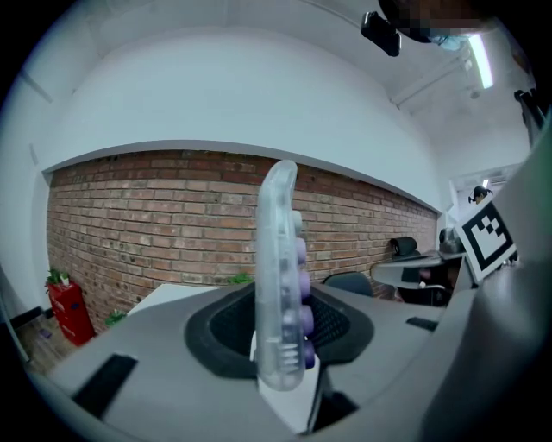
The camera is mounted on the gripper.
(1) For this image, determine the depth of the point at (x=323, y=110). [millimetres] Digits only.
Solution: 616
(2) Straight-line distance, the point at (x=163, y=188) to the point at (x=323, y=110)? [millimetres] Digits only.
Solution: 987
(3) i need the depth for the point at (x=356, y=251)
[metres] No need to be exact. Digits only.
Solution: 0.82
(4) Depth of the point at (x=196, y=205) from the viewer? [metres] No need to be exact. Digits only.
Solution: 0.57
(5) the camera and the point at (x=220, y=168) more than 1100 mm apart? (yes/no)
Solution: No
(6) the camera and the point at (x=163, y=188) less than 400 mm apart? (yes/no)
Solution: No
